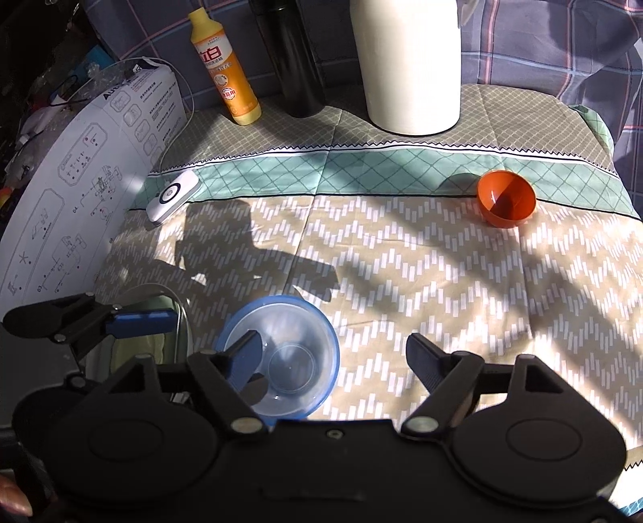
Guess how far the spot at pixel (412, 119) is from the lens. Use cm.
It's roughly 36.7 centimeters from the lens.

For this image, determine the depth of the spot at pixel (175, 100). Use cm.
Maybe 51.9 centimeters.

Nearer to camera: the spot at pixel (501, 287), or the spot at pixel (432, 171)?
Pretty sure it's the spot at pixel (501, 287).

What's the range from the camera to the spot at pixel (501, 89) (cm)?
The depth is 40.5 centimeters.

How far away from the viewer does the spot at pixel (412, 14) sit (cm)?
24.0 centimeters or so.

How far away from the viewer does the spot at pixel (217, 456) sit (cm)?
That's 4.5 centimeters.

